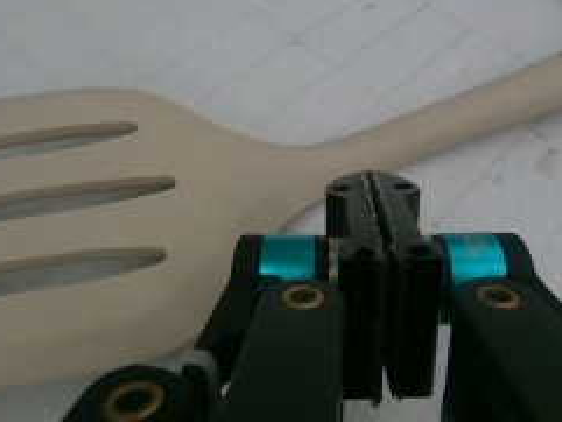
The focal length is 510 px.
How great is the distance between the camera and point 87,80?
167 mm

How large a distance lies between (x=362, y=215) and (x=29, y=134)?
93 millimetres

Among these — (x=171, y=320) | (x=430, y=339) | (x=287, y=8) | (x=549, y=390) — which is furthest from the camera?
(x=287, y=8)

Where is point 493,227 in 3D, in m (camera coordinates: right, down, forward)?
(0.057, 0.004, 0.132)

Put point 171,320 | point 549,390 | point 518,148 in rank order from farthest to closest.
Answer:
point 518,148, point 171,320, point 549,390

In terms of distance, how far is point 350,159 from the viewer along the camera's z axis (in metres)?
0.130

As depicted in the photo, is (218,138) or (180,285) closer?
(180,285)

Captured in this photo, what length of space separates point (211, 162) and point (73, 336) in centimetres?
4.8

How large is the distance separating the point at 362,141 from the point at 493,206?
40 mm

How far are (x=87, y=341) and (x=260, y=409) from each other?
0.178 feet

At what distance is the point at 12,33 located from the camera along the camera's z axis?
0.590 feet

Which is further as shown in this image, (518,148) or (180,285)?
(518,148)

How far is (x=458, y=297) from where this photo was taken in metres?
0.069

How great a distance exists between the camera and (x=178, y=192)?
0.113 meters

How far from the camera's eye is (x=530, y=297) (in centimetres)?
6.7

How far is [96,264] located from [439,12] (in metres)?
0.142

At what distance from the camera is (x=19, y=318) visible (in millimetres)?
108

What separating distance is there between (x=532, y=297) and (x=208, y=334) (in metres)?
0.045

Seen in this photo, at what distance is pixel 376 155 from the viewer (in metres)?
0.136

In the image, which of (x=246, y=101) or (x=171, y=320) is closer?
(x=171, y=320)

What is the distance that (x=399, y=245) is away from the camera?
0.076m

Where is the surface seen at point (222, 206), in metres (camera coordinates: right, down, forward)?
(-0.013, -0.001, 0.114)

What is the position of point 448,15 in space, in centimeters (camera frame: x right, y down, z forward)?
(6.0, -7.0, 17.6)
